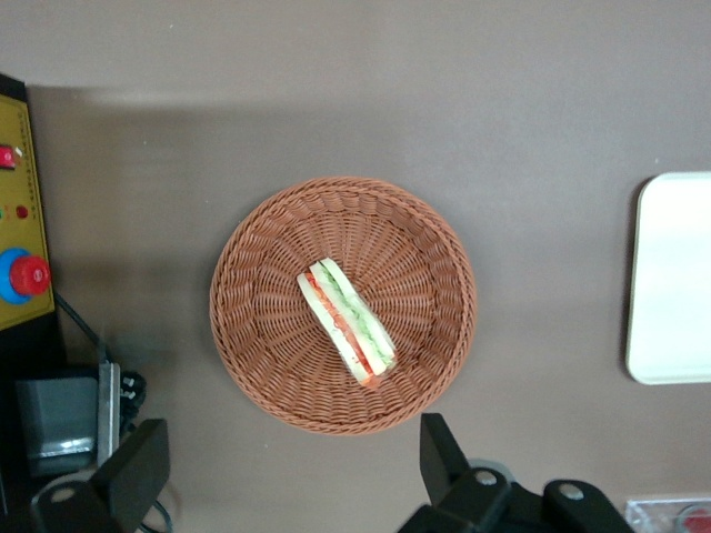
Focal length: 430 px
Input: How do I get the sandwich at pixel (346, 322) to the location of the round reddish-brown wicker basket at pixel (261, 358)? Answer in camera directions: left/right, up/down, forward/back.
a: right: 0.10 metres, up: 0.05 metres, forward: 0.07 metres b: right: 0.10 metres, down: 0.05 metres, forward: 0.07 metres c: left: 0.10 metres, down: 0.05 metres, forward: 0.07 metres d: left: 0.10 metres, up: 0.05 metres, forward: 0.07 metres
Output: c
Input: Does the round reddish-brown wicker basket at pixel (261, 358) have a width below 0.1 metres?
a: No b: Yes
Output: a
